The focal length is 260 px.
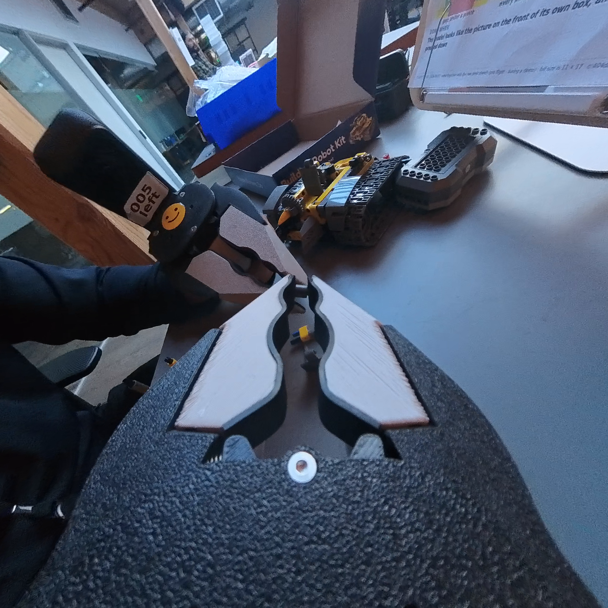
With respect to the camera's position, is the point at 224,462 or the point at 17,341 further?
the point at 17,341

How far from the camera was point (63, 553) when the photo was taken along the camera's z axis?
0.044m

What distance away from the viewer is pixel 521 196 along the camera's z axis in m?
0.233

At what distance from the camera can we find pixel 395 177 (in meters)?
0.276

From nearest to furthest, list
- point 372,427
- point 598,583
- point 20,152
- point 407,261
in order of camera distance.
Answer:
point 372,427, point 598,583, point 407,261, point 20,152

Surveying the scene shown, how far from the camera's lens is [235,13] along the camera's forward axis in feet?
16.022

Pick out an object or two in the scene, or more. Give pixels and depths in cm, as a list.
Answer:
- paper stand [513,49]: 20.8 cm
- yellow-black brick vehicle [335,204]: 25.2 cm
- cardboard box [329,154]: 44.1 cm
- dark grey brick hull [450,164]: 25.1 cm

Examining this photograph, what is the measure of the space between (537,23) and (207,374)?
1.084 feet

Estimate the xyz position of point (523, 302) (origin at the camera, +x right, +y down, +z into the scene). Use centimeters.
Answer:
(14.8, -0.1, 17.2)

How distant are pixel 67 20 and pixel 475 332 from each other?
6.273 meters

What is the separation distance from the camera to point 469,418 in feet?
0.214

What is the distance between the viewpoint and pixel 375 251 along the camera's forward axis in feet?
0.901

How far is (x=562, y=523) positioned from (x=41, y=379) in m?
0.492

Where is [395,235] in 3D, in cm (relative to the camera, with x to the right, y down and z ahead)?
(9.9, -7.4, 27.6)

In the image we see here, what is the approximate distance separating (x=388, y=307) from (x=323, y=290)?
11.9 cm

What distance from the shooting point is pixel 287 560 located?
0.040 meters

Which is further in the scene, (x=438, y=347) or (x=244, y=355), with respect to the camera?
(x=438, y=347)

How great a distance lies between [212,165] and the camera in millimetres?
762
